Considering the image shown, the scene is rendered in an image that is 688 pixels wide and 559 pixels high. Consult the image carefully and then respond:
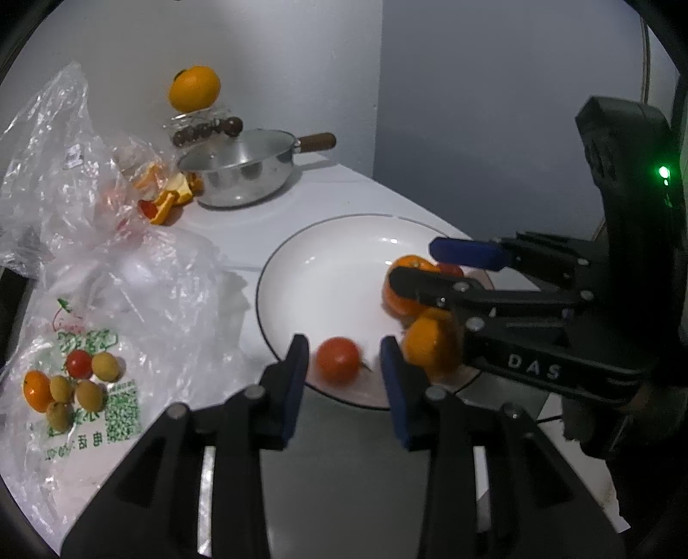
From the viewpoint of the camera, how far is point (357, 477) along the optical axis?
11.7cm

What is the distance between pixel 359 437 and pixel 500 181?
519mm

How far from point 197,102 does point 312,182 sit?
0.852 feet

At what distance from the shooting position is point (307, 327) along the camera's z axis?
0.18 metres

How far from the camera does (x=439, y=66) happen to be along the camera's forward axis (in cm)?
33.8

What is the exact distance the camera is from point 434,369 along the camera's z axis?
134mm

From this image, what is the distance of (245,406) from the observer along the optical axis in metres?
0.07

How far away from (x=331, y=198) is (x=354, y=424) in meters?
0.27

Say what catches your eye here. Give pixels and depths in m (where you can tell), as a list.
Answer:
- tomato (338, 360): 0.139 m
- bag (86, 387)
- plate (301, 258): 0.218 m

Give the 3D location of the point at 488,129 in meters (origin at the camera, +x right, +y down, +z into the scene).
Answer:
(0.283, -0.285, 0.387)

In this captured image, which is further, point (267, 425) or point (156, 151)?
point (156, 151)

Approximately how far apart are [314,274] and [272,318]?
6.1 cm

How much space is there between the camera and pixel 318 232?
0.23 m

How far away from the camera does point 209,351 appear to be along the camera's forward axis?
5.91 inches

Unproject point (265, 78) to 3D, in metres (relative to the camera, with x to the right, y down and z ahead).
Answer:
(-0.175, -0.461, 0.461)

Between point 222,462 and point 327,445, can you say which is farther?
point 327,445

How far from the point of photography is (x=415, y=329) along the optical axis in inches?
5.81

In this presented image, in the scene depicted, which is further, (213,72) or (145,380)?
(213,72)
